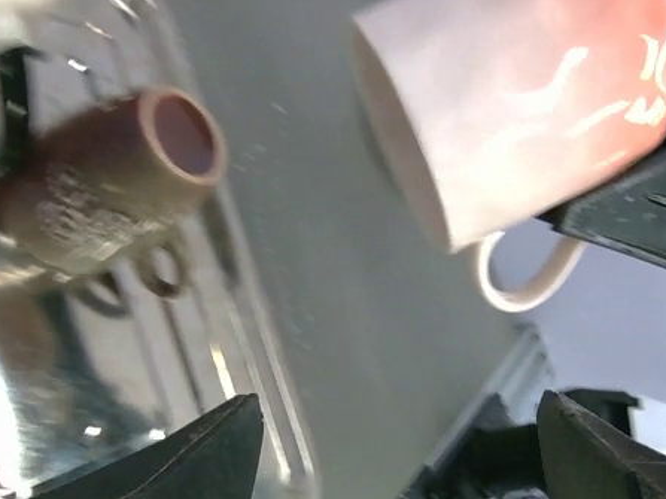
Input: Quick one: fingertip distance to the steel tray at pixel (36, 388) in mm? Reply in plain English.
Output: I estimate 183 millimeters.
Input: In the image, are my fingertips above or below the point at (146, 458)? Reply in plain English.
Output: The fingertips appear above the point at (146, 458) in the image.
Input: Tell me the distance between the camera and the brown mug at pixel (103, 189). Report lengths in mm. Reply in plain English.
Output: Roughly 232 millimeters.
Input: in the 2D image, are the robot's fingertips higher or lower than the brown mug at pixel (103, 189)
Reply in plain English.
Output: The robot's fingertips are lower in the 2D image.
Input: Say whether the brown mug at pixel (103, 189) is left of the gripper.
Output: Yes
